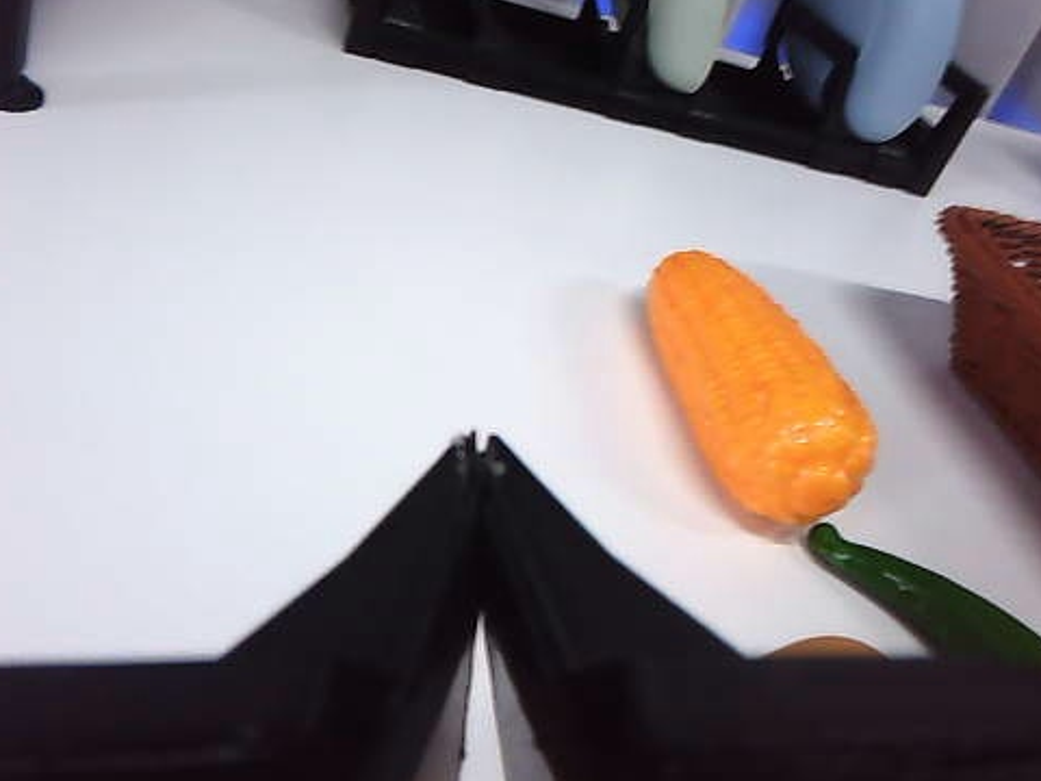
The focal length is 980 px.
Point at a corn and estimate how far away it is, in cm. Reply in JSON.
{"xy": [757, 385], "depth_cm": 31.3}
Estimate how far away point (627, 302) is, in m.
0.419
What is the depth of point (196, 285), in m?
0.332
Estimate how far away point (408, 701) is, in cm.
8.0
